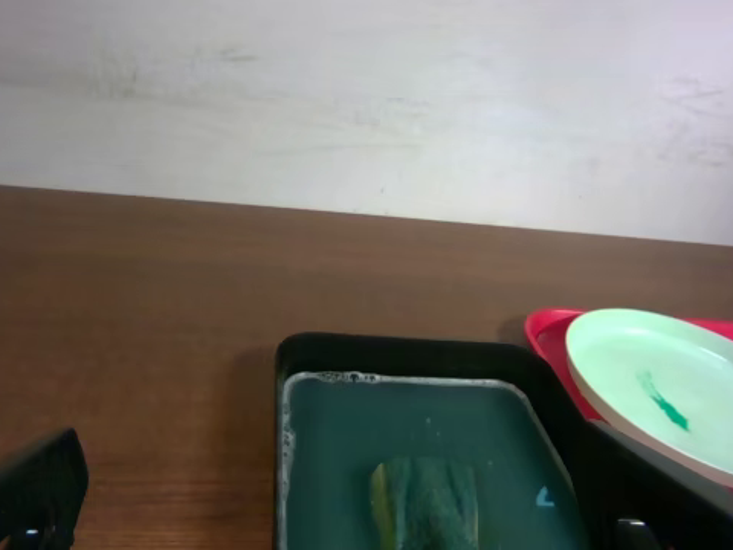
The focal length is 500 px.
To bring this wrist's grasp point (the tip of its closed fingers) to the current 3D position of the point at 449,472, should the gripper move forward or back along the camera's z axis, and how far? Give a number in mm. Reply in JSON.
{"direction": "forward", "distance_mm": 180}

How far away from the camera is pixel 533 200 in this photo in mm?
672

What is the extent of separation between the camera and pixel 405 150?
61.1 centimetres

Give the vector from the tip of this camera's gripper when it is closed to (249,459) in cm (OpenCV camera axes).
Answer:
(-6.2, 7.6, 19.6)

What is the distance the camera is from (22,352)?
332mm

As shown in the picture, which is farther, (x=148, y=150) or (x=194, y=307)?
(x=148, y=150)

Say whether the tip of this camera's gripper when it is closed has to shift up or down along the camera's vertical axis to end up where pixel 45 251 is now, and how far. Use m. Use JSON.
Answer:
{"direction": "up", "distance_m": 0.057}

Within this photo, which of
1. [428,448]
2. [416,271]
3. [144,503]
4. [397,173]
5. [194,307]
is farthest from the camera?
[397,173]

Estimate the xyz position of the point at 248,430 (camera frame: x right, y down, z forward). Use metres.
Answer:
(-0.075, 0.098, 0.310)

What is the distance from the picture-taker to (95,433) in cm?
28.5

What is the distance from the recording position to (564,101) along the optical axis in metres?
0.61

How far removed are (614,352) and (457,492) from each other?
0.816ft

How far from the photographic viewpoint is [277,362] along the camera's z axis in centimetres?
32.1

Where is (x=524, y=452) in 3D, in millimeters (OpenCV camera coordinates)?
(100, 113, 322)

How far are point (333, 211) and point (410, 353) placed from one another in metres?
0.33

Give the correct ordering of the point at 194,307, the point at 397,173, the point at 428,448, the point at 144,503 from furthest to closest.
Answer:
1. the point at 397,173
2. the point at 194,307
3. the point at 428,448
4. the point at 144,503

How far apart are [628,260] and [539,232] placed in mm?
111

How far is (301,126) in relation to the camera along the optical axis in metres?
0.58

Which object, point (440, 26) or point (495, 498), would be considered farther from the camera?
point (440, 26)

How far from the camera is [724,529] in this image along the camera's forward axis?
64 mm

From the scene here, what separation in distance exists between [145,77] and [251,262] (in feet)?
0.79

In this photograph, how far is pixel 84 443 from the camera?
0.28 meters

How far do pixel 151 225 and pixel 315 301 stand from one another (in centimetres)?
21.7

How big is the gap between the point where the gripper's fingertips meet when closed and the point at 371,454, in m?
0.22

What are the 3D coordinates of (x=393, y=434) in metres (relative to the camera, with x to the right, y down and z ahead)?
(0.017, 0.101, 0.316)

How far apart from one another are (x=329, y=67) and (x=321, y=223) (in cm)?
17.7

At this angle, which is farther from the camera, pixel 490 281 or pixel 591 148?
pixel 591 148
